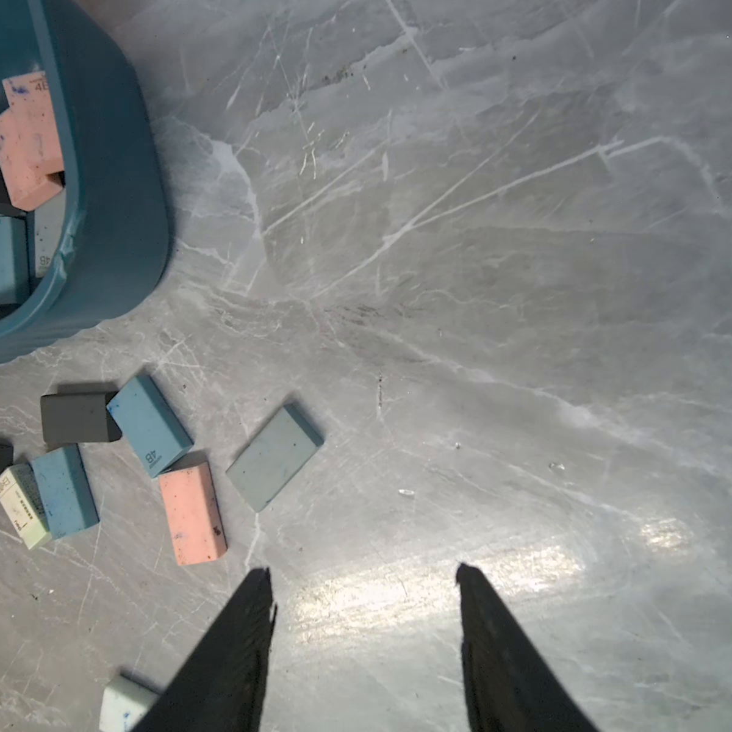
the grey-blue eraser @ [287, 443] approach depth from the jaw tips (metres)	0.092
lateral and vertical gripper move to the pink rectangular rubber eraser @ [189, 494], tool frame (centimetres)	left: 8.9 and down: 6.1
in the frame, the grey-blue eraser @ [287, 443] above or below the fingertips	above
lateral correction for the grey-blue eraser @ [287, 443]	left
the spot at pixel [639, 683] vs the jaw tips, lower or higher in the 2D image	lower
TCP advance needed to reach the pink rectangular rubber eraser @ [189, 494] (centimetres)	9.2
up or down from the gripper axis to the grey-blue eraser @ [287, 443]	down
